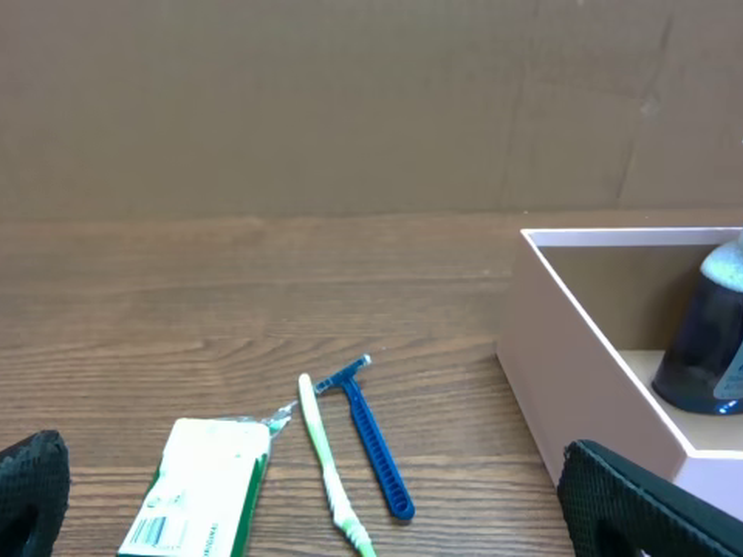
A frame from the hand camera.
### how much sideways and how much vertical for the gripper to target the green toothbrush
right 14 mm / down 149 mm

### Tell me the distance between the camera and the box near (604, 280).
around 345 mm

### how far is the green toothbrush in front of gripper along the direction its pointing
around 104 mm

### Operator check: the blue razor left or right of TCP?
right

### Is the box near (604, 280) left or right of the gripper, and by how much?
right 197 mm

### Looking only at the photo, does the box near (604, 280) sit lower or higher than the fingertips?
higher

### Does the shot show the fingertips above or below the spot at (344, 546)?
above

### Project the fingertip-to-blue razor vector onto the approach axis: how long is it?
around 213 mm

